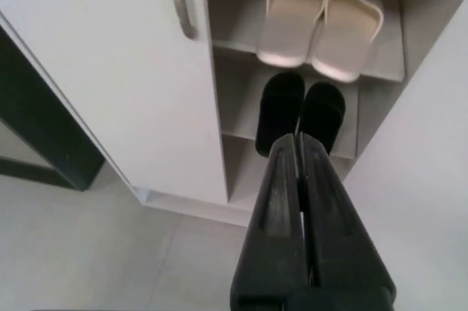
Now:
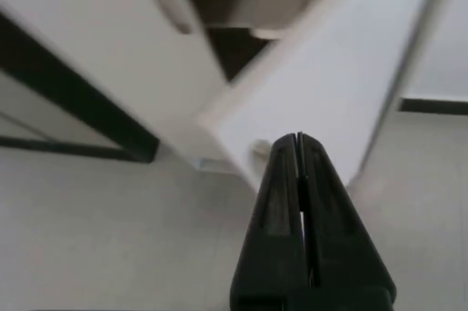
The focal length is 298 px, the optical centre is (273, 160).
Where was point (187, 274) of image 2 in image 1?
out of view
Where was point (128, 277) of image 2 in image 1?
out of view
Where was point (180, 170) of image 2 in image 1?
[122, 202]
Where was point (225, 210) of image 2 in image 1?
[170, 253]
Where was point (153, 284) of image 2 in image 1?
out of view
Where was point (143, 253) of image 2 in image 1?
[54, 302]
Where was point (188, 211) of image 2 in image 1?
[124, 251]
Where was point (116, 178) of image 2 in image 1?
[38, 204]
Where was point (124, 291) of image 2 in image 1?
out of view
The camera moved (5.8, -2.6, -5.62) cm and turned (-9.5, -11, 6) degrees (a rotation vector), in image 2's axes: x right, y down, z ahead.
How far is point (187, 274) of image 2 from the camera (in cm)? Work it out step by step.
Same point in image 1: out of view, so can't triangulate
Depth ≈ 97.4 cm
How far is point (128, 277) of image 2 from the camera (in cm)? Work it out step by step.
Same point in image 1: out of view, so can't triangulate
Depth ≈ 100.4 cm
